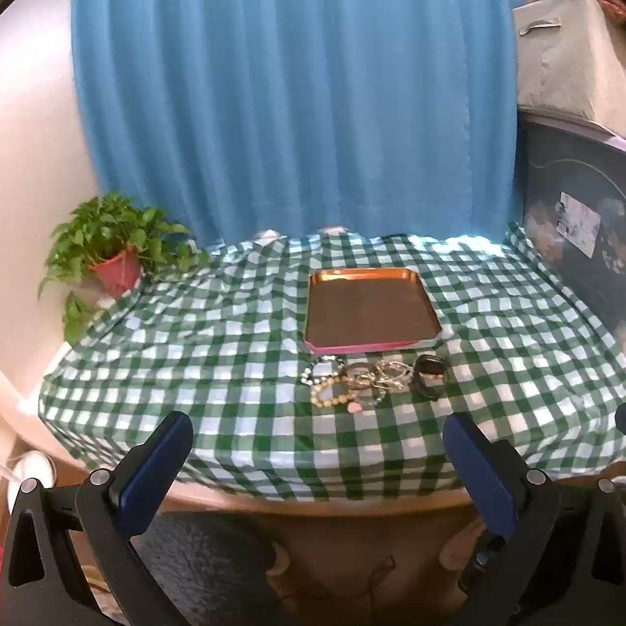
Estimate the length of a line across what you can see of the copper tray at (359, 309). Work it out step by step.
Actual size ≈ 25.8 cm
Edge pixels: (307, 311), (433, 309)
Apparent size = sqrt((433 - 307)^2 + (311 - 309)^2) = 126 px
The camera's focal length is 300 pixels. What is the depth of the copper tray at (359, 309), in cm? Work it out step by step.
Depth = focal length * actual size / apparent size = 300 * 25.8 / 126 = 61.4 cm
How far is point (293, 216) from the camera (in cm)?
79.0
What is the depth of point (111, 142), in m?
0.60
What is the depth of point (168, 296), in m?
0.69
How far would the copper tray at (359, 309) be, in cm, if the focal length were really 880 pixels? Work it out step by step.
Depth = focal length * actual size / apparent size = 880 * 25.8 / 126 = 180.2 cm
